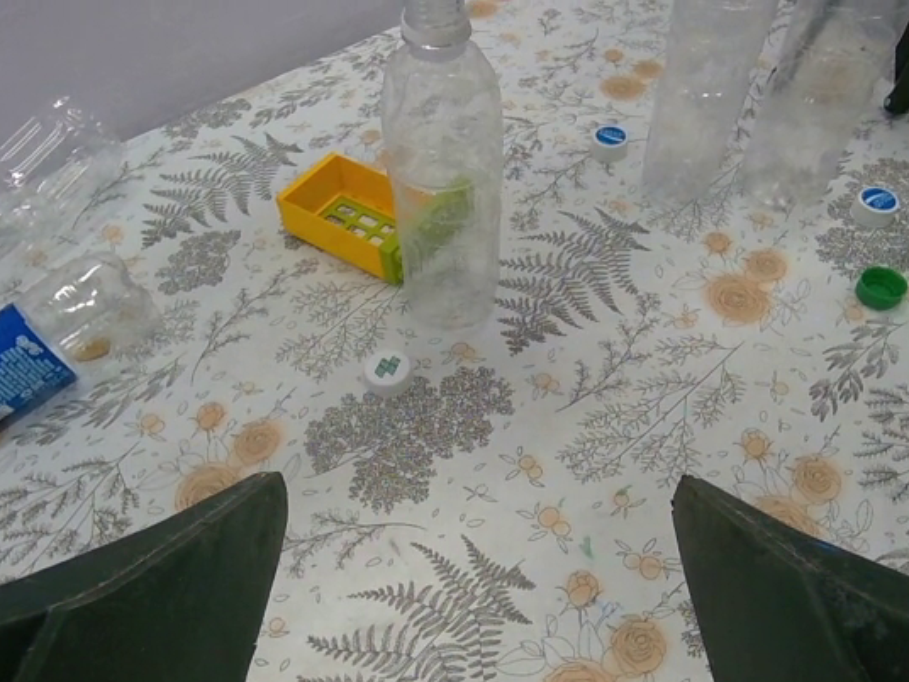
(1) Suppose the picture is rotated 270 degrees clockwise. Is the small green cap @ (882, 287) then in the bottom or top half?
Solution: Top.
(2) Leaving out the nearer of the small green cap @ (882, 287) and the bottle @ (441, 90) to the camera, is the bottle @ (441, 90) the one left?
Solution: No.
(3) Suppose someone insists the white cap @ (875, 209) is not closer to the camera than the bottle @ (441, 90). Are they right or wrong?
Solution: Right.
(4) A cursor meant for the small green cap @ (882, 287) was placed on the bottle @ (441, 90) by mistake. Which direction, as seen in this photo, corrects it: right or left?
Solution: Right.
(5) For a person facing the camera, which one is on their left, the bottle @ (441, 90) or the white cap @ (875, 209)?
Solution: The white cap.
